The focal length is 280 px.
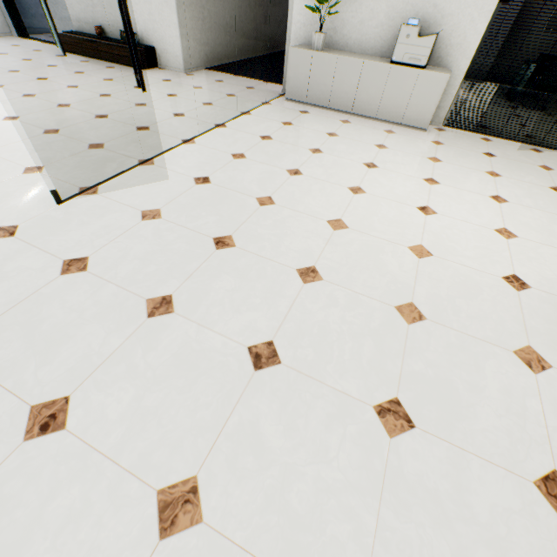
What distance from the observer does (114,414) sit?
1333mm

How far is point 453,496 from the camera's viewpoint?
4.00ft

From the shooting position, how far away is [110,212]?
95.7 inches

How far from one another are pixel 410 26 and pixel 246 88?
3.09m

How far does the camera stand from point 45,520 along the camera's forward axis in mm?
1062

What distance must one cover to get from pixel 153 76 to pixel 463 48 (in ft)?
18.6

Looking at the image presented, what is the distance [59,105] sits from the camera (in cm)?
414

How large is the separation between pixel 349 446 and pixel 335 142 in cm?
391

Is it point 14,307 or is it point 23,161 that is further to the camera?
point 23,161

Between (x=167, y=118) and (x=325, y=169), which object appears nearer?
(x=325, y=169)

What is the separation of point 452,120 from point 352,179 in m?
3.71

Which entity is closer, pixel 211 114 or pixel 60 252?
pixel 60 252

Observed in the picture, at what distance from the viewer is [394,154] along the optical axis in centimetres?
389

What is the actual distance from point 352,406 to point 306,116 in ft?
15.7

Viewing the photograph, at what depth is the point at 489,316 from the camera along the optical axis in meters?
1.96

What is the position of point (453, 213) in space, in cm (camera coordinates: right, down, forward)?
(183, -68, 290)

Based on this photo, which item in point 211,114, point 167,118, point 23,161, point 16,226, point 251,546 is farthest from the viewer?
point 211,114

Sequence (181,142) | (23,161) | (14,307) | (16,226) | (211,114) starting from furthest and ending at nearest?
(211,114) > (181,142) > (23,161) > (16,226) > (14,307)

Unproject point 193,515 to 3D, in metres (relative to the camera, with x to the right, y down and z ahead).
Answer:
(-0.34, 0.94, 1.11)

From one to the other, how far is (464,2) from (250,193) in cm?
436

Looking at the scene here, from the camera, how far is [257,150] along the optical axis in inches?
142

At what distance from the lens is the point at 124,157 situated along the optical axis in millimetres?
3176

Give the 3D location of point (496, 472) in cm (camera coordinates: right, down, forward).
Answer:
(102, 90, 130)
